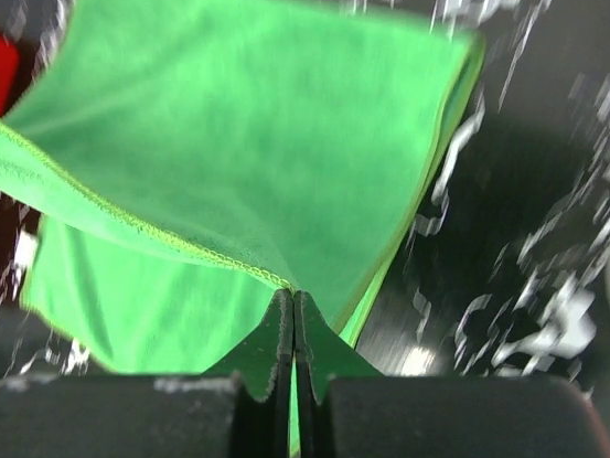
Query: How long would a straight line from the spot at pixel [359, 247] to the spot at pixel [389, 46] be? (Unit: centimetres) Tell me briefly.
Result: Somewhere around 12.6 cm.
Query: how far is the spot at pixel [266, 151] from the spot at pixel [15, 256] in real life
(Unit: centimetres) Tell me briefly.
Result: It comes to 26.2 cm.
Query: What's the depth to the spot at pixel [494, 371]? (Unit: centimetres) Tell me briefly.
Result: About 24.1 cm from the camera.
Query: What's the depth to the spot at pixel [266, 151]? (Unit: centimetres) Tell me briefly.
Result: It's roughly 29.6 cm from the lens.
